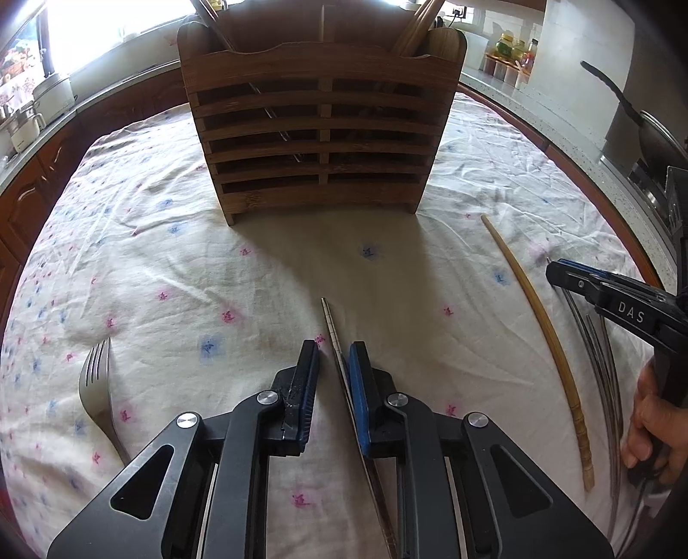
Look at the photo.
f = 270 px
<question>Depth check: which is nearer the camera, pixel (216, 428) or the wooden chopstick @ (548, 327)? Reply in plain English.</question>
<answer>In the depth comparison of pixel (216, 428) and the wooden chopstick @ (548, 327), the closer one is pixel (216, 428).</answer>
<question>Which would the camera see as farther away: pixel (459, 203) or the metal chopstick @ (333, 331)? Reply in plain English.</question>
<answer>Of the two, pixel (459, 203) and the metal chopstick @ (333, 331), the farther is pixel (459, 203).</answer>
<question>What's the depth to pixel (228, 170)? Reply in plain English.</question>
<answer>The distance from the camera to pixel (228, 170) is 5.5 inches.</answer>
<question>Let me know whether the slatted wooden utensil holder @ (320, 129) is farther from the camera than 3.2 inches.</question>
<answer>yes</answer>
<question>Let me know the depth of pixel (281, 137). Reply in plain English.</question>
<answer>From the viewpoint of this photo, pixel (281, 137) is 5.2 inches away.</answer>
<question>Depth reading at pixel (434, 66)? Reply in plain English.</question>
<answer>The picture puts pixel (434, 66) at a depth of 3.8 inches.</answer>
